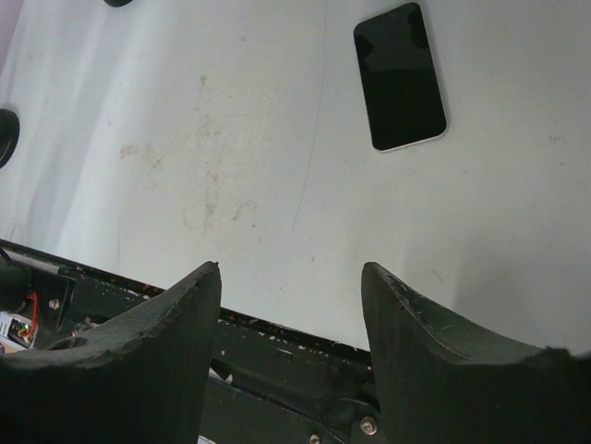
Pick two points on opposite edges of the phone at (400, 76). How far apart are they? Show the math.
Actual size ≈ 7.0 cm
Edges: (362, 84), (434, 69)
Size in the image = √((434 - 362)² + (84 - 69)²) = 74 px
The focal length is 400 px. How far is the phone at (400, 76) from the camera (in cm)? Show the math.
Depth = focal length · actual size / size in the image = 400 · 7.0 / 74 = 37.8 cm
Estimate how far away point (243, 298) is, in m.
0.425
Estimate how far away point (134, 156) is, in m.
0.538
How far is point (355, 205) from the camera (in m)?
0.389
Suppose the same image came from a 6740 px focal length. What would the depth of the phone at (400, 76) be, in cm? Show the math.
Depth = focal length · actual size / size in the image = 6740 · 7.0 / 74 = 637.6 cm
